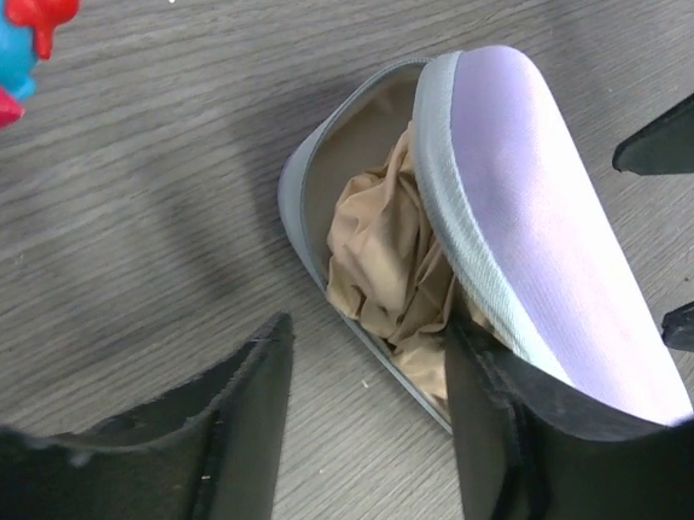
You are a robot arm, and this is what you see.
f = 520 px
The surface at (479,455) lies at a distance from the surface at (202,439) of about 5.4 centimeters.
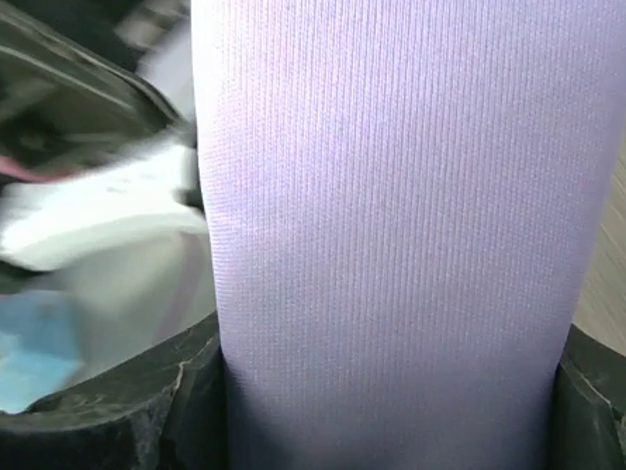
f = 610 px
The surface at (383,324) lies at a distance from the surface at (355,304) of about 0.5 centimeters.
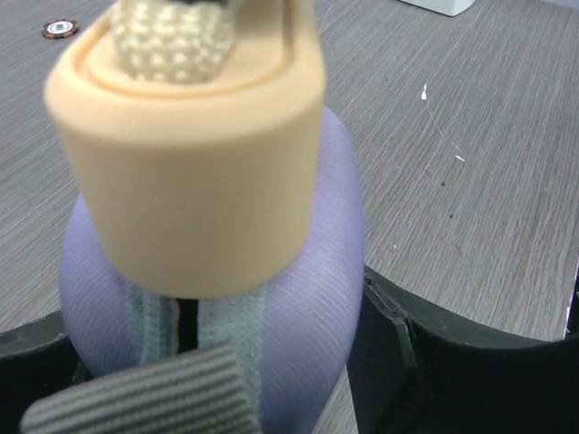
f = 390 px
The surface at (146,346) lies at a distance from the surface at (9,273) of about 22.5 centimeters.
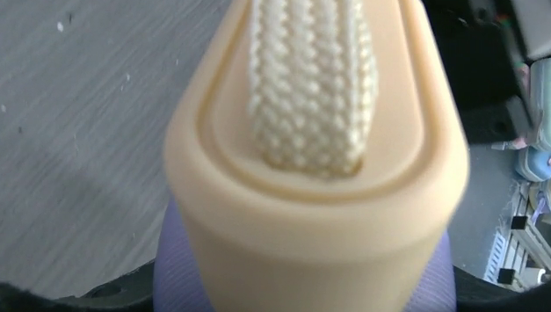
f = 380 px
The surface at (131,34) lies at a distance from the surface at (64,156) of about 12.4 centimeters.
